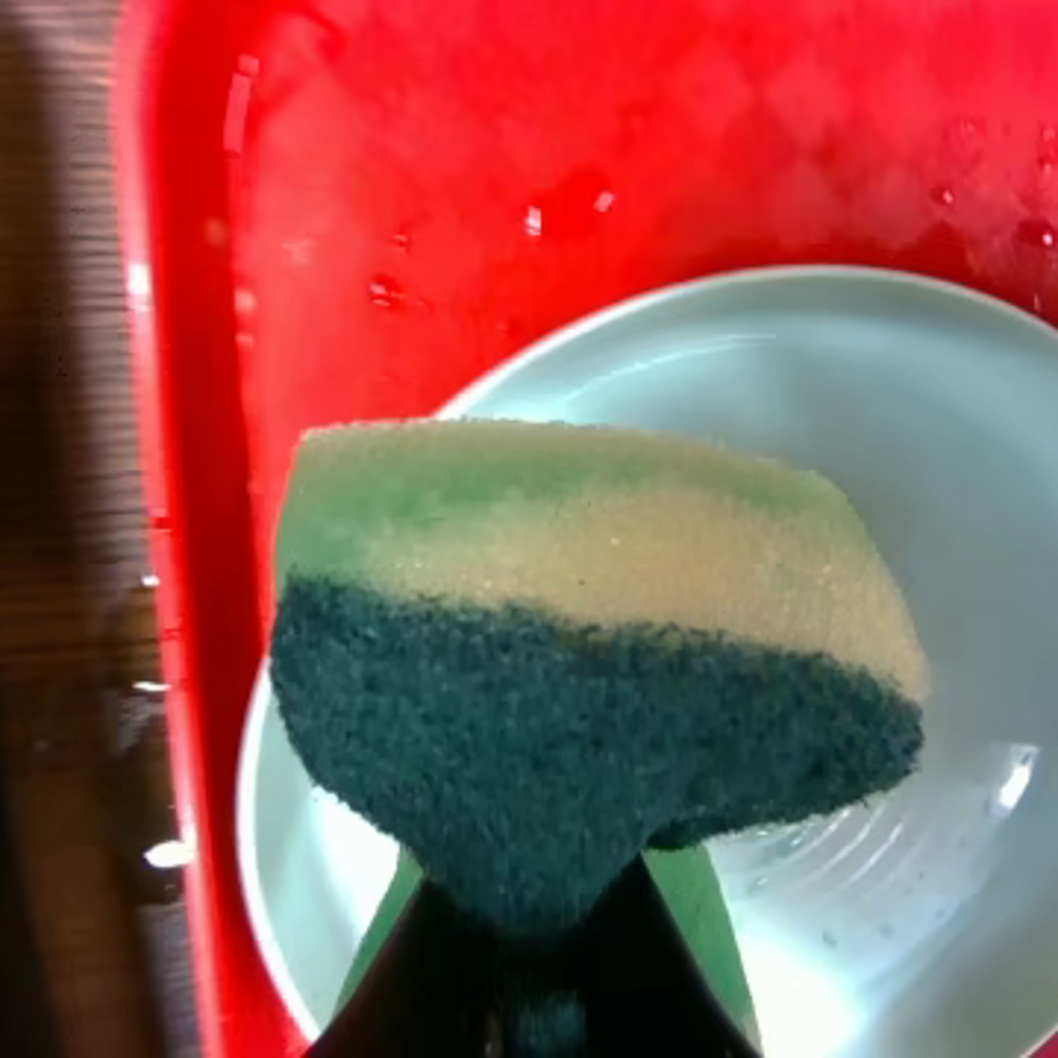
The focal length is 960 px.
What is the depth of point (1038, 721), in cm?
19.7
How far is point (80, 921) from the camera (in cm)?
17.7
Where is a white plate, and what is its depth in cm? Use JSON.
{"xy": [941, 909], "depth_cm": 20.7}
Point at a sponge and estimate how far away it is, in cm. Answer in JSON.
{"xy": [603, 662], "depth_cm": 7.1}
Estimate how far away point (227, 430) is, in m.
0.152
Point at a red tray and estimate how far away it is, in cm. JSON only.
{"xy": [427, 171], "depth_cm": 15.0}
